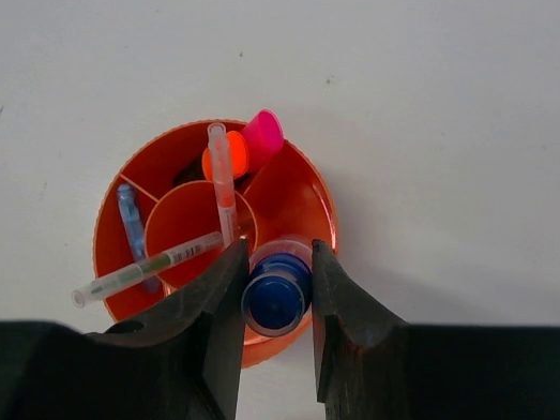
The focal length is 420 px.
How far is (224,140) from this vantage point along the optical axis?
0.670ft

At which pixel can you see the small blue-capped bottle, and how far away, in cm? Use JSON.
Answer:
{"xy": [277, 297], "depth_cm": 11.6}

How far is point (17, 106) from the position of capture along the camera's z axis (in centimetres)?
38.3

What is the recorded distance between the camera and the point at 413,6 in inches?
13.99

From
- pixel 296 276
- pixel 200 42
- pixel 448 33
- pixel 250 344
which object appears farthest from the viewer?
pixel 200 42

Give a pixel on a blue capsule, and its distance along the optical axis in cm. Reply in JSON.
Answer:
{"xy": [132, 219], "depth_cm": 26.6}

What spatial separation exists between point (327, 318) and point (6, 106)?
41.3cm

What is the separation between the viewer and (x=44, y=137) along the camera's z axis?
1.231ft

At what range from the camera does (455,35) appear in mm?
347

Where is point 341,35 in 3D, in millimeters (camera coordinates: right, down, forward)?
(53, -152, 359)

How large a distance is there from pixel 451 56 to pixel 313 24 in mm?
122

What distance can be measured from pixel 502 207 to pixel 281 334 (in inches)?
10.80

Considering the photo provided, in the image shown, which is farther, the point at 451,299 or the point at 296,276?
the point at 451,299

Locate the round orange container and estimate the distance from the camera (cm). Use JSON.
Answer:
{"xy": [314, 200], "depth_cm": 26.6}

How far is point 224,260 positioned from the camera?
0.397 ft

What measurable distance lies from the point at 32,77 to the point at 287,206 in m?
0.283

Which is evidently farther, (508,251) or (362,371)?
(508,251)

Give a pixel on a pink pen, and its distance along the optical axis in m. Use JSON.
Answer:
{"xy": [224, 181], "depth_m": 0.211}

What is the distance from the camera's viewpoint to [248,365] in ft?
0.795

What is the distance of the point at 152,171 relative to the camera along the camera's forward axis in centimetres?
27.2

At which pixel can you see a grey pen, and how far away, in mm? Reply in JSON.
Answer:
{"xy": [142, 269], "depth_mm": 213}

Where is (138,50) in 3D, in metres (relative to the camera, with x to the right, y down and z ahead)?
(-0.127, -0.144, 0.378)
